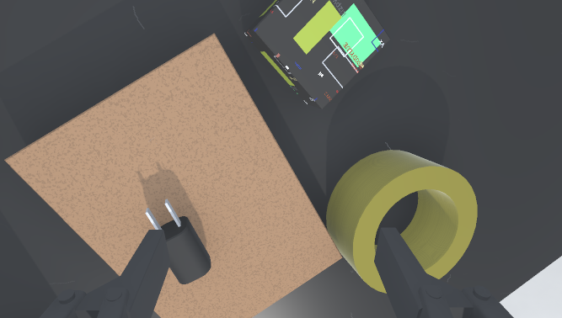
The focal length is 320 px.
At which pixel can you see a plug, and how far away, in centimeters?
(183,247), 19.6 centimeters

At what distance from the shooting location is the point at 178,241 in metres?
0.194

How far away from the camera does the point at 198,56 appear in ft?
0.629

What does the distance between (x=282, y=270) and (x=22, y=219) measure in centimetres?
19.0

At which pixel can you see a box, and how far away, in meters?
(206, 178), 0.214 meters

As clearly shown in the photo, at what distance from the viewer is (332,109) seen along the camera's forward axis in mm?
260

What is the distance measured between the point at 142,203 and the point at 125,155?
0.110 feet

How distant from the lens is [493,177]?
1.088 feet

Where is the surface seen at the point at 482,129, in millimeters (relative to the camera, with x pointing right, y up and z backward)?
(186, 27, -310)

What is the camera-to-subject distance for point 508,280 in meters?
0.385

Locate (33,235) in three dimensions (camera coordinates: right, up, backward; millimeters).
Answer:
(-176, -55, -220)

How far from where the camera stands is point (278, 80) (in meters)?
0.241

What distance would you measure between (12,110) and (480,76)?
359mm

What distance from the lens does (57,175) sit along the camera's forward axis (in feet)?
0.612

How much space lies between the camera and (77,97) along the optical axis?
20.5 cm

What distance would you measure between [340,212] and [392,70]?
0.122 m
